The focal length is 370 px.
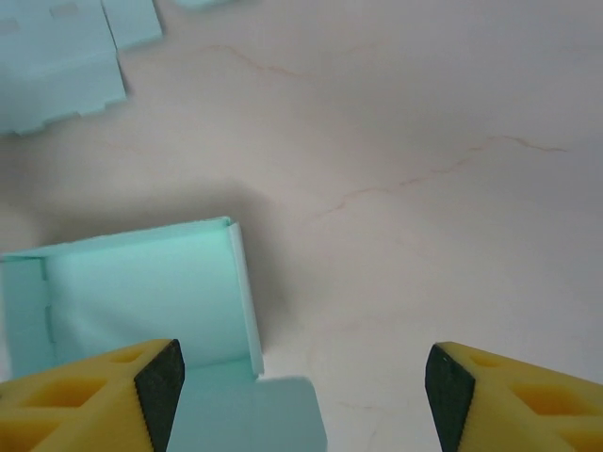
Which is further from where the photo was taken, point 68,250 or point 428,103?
point 428,103

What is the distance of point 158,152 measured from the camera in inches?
11.08

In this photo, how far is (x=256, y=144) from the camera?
288 millimetres

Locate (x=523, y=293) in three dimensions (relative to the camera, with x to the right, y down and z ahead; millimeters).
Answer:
(181, 54, 297)

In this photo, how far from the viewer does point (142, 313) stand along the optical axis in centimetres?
27.3

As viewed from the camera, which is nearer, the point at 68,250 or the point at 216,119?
the point at 68,250

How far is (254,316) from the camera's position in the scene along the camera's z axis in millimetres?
278

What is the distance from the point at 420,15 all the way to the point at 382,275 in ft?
0.711

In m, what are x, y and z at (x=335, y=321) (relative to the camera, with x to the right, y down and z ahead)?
(0.028, 0.073, 0.284)

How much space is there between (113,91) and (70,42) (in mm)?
53

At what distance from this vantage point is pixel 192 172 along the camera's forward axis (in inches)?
11.12

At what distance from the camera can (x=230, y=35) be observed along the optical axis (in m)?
0.291

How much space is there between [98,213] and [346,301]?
7.82 inches

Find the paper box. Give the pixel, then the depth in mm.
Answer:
[142, 291], 274 mm

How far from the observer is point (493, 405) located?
0.208 ft

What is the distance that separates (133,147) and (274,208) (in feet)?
0.384

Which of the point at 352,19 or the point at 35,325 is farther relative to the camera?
the point at 352,19

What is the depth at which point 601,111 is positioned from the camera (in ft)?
1.022
